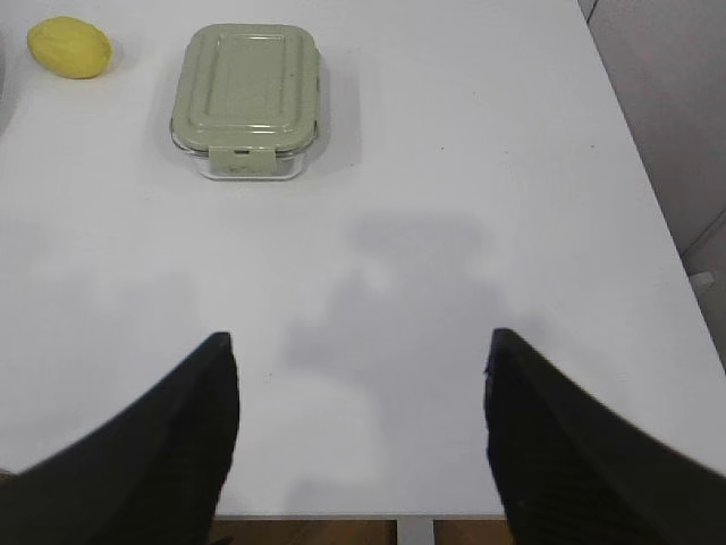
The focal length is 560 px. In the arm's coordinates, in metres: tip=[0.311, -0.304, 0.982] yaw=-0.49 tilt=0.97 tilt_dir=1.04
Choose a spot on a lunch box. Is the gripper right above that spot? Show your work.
Lunch box: pixel (244, 101)
Going straight down, the gripper lands at: (327, 509)
Error right in the picture ≈ -0.068 m
Error up in the picture ≈ 0.272 m
Picture right, in the arm's axes = (cos(yaw), sin(yaw)) = (cos(-0.49), sin(-0.49)) = (0.882, -0.471)
Picture up, in the arm's axes = (-sin(yaw), cos(yaw)) = (0.471, 0.882)
Move = error right × picture right + error up × picture up = -0.068 × (0.882, -0.471) + 0.272 × (0.471, 0.882) = (0.068, 0.272) m
Target = tip + move = (0.311, -0.304) + (0.068, 0.272) = (0.379, -0.032) m
Length of the move = √(0.068² + 0.272²) = 0.280 m
Lined up (within 0.02 m)? 0.280 ≥ 0.02, so no
